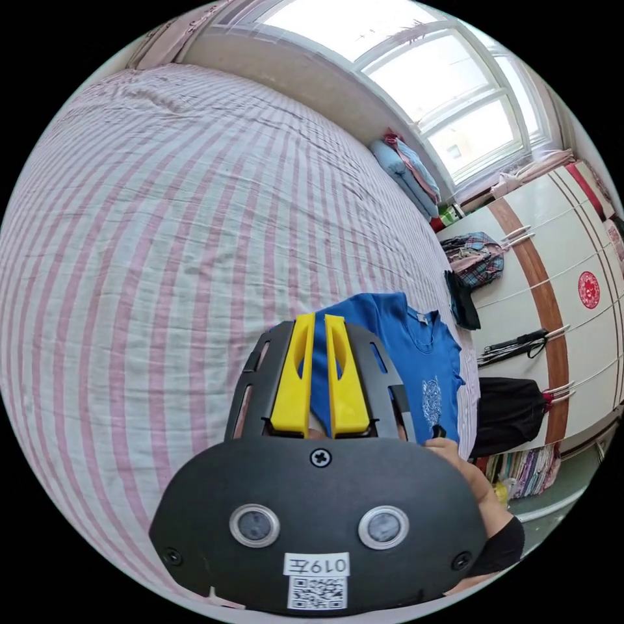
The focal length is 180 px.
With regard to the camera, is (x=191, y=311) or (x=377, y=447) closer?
(x=377, y=447)

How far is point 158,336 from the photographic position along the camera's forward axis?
0.540ft

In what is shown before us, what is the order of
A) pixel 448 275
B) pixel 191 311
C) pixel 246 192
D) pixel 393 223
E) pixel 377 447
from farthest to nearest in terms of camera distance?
pixel 448 275
pixel 393 223
pixel 246 192
pixel 191 311
pixel 377 447

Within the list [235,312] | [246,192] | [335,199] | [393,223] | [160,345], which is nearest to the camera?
[160,345]

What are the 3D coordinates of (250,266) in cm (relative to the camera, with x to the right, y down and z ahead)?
(-9.7, -7.7, 26.7)

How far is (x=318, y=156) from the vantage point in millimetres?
537

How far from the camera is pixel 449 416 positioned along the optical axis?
56.0 centimetres

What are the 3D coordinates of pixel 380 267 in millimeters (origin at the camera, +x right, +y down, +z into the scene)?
(198, -146, 511)

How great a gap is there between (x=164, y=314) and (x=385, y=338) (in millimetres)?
409

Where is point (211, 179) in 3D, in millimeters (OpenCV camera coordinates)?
(-191, -256, 254)

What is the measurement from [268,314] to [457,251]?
2556mm

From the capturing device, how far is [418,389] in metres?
0.439

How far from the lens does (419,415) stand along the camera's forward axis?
1.335ft

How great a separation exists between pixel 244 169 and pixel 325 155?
0.475 m

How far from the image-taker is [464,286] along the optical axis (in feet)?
3.473

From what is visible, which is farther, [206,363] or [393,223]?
[393,223]

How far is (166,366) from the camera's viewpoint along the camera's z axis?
0.532 ft

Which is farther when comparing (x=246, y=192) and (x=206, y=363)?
(x=246, y=192)

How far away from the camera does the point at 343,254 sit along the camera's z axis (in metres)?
0.427

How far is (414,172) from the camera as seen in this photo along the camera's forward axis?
1.160 m

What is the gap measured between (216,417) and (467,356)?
1.374 meters

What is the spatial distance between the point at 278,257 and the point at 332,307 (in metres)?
0.134

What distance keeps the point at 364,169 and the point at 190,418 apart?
121.3 centimetres
